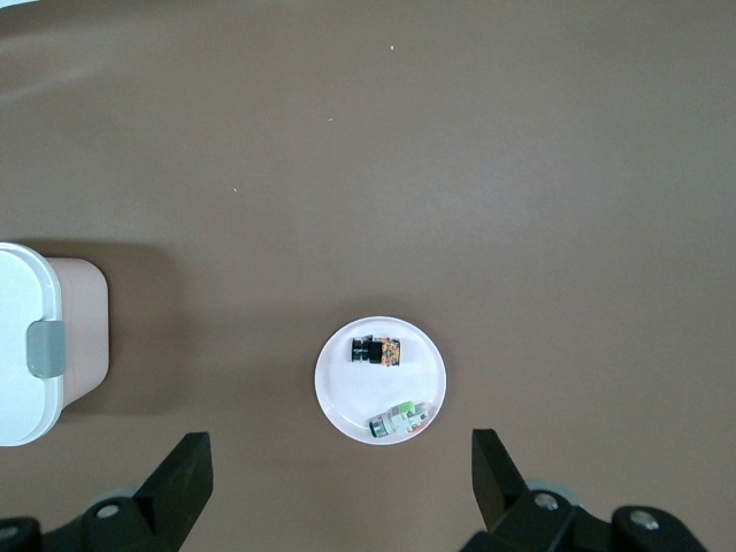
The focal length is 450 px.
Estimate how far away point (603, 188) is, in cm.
60.6
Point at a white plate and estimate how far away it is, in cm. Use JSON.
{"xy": [357, 391], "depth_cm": 64.0}
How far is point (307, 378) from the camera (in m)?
0.646
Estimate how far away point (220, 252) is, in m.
0.639
